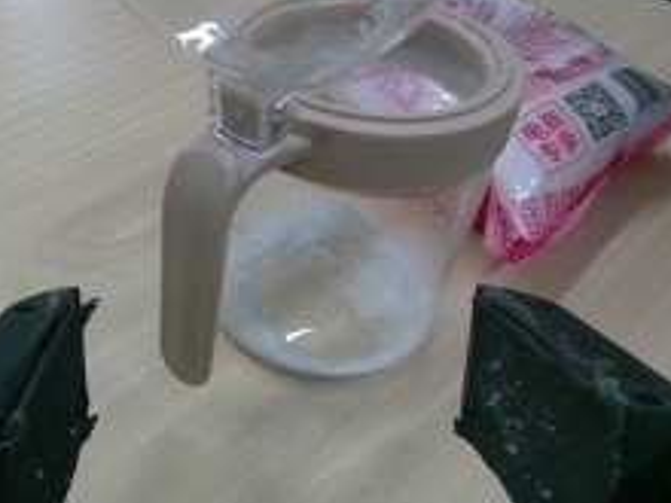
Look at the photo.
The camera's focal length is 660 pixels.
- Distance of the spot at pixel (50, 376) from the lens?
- From the viewpoint of this photo, the spot at pixel (50, 376) is 7.8 centimeters away.
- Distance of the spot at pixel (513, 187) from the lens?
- From the viewpoint of this photo, the spot at pixel (513, 187) is 24.6 centimeters away.
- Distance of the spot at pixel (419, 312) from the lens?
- From the viewpoint of this photo, the spot at pixel (419, 312) is 20.3 centimeters away.
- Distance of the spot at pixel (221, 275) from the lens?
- From the viewpoint of this photo, the spot at pixel (221, 275) is 15.1 centimeters away.
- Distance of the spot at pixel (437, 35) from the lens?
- From the viewpoint of this photo, the spot at pixel (437, 35) is 19.5 centimeters away.
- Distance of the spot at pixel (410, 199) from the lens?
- From the viewpoint of this photo, the spot at pixel (410, 199) is 16.1 centimeters away.
